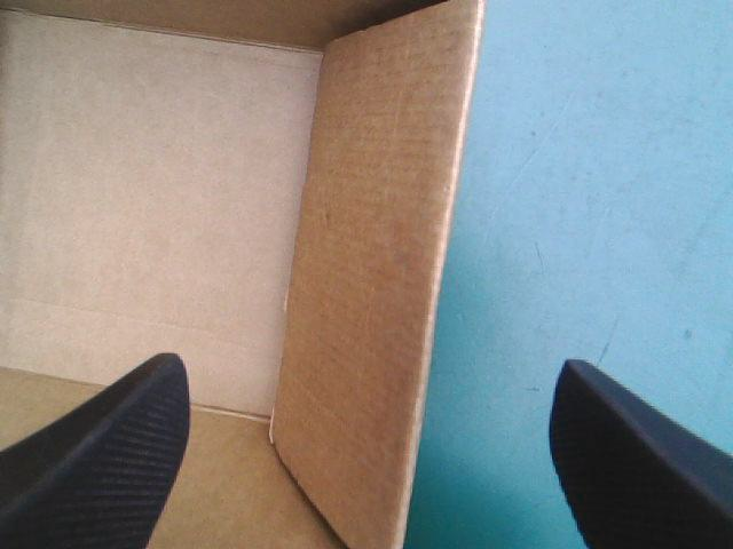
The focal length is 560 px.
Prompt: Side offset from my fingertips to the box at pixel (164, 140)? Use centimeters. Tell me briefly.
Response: About 9.9 cm to the left.

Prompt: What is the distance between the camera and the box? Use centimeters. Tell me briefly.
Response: Approximately 27.5 cm.

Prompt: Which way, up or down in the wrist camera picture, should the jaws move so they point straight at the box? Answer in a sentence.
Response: Nudge it up.

